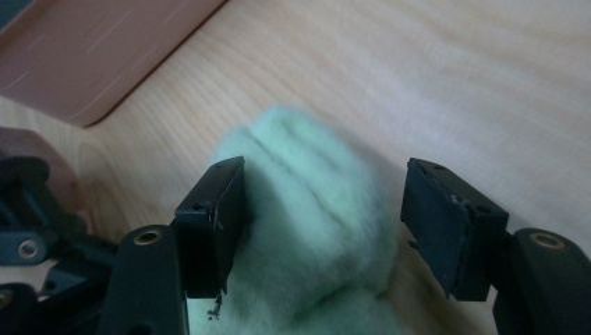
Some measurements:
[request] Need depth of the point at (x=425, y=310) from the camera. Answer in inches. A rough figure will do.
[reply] 4
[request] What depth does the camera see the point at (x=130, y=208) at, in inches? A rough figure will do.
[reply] 7
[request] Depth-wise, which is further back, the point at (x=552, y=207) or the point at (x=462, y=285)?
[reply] point at (x=552, y=207)
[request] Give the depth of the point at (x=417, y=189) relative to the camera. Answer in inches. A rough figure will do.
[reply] 3
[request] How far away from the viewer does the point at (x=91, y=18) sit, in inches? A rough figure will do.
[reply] 7
